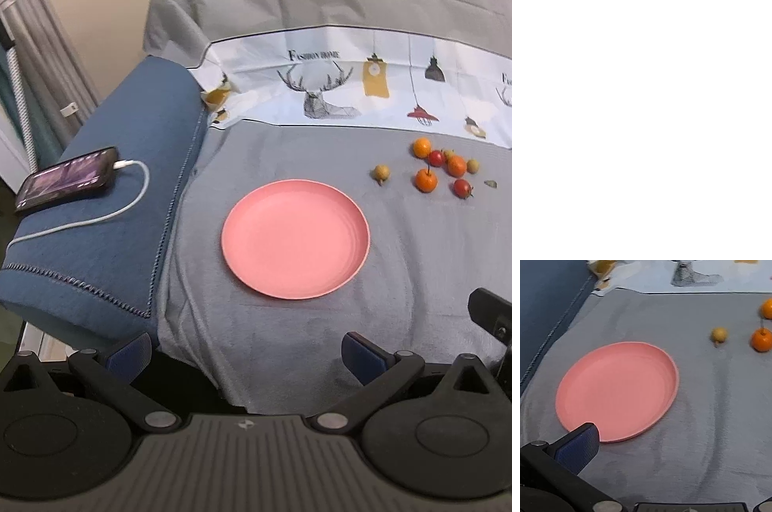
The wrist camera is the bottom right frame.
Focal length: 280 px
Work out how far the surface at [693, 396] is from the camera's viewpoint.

41.8 cm

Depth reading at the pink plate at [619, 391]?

45.4 cm

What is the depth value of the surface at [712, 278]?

61.8 cm

